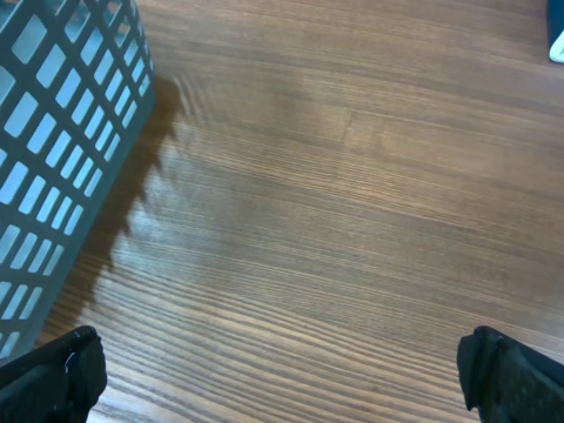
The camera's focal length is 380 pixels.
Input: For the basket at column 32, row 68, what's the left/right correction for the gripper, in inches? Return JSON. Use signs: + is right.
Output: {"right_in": -5.8}
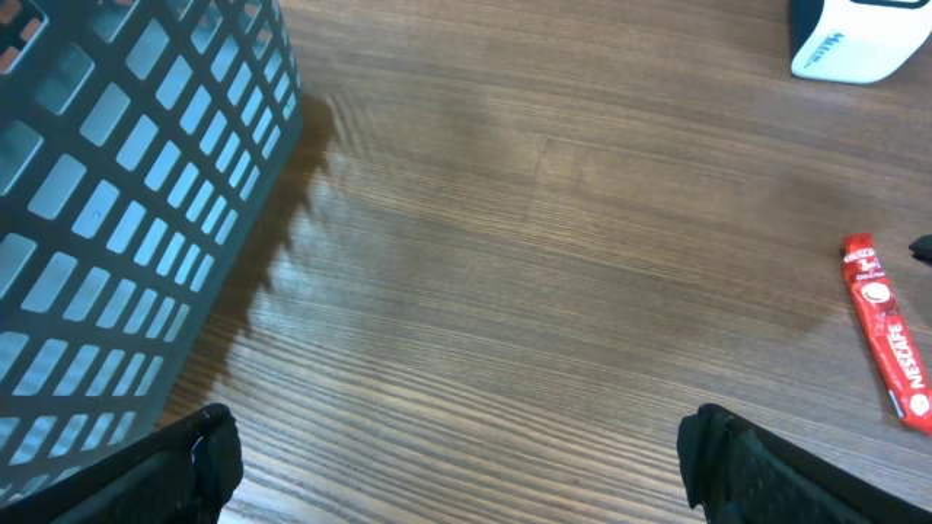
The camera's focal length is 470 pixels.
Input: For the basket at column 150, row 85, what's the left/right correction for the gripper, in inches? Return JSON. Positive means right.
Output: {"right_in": -5.8}
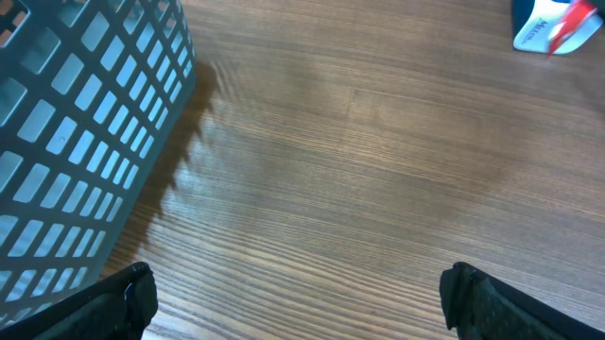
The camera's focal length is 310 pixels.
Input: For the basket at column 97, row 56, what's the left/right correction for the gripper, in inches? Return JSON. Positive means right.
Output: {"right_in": -5.8}
